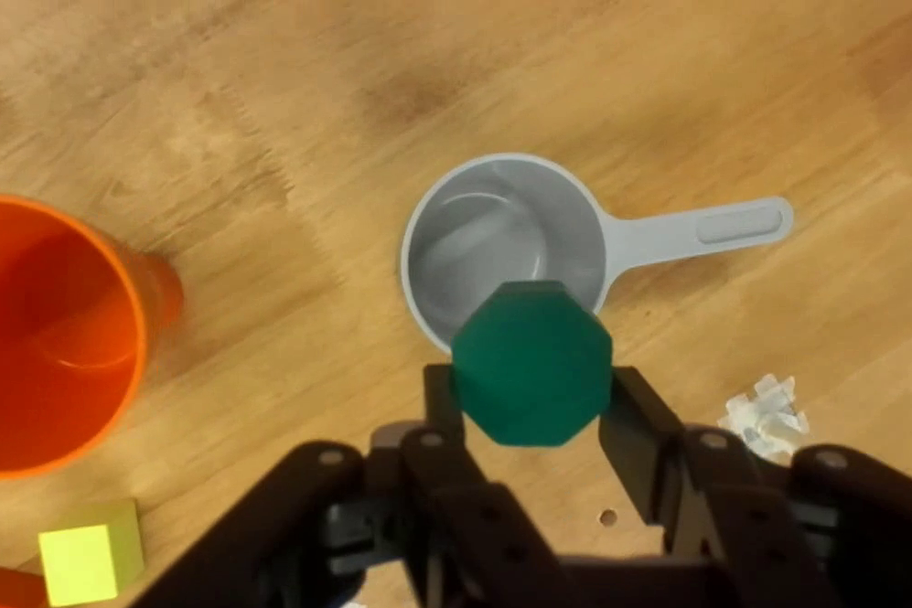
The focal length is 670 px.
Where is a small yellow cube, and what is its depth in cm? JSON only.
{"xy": [90, 549], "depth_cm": 28.8}
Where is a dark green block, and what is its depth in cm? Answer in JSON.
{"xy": [533, 344], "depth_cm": 15.4}
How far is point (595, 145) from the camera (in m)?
0.325
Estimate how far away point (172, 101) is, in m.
0.294
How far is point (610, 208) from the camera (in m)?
0.331
